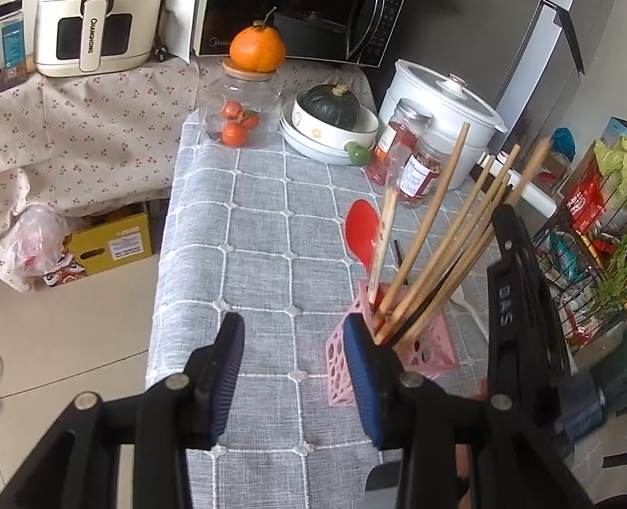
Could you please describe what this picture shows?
A robot's black gripper reaches over a cloth-covered table holding a basket of utensils, jars, bowls and a pot, with kitchen appliances in the background.

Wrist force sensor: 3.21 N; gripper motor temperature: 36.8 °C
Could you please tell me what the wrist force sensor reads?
The wrist force sensor reads 3.21 N.

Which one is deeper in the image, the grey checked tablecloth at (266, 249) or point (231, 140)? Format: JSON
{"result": "point (231, 140)"}

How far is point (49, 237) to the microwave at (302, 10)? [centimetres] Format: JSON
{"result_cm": 59.2}

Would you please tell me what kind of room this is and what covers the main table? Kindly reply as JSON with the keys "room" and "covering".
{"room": "kitchen", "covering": "grey checked tablecloth"}

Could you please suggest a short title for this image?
Gripper Over a Kitchen Table

